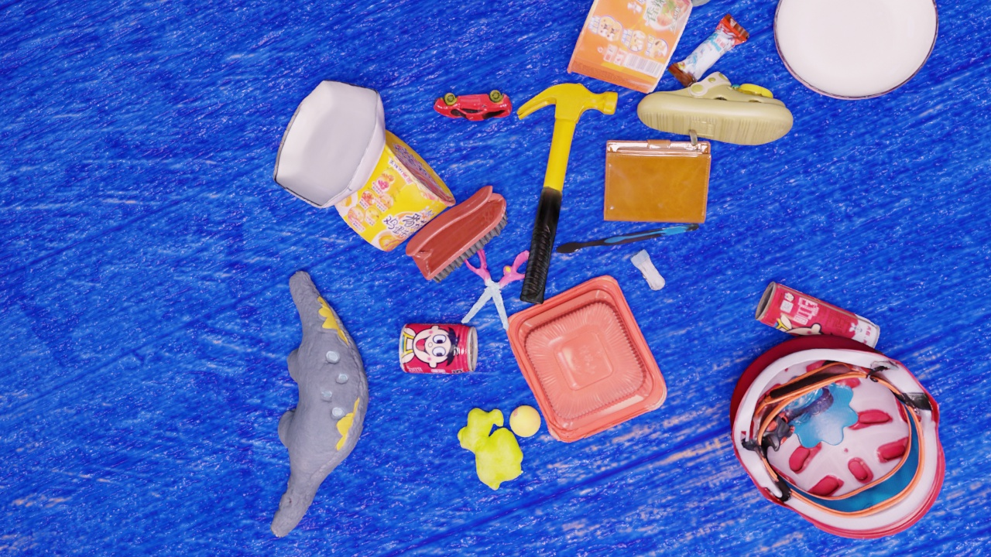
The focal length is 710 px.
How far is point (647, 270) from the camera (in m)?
0.91
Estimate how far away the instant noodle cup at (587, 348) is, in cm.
90.3
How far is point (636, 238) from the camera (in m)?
0.93
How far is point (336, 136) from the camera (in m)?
0.91
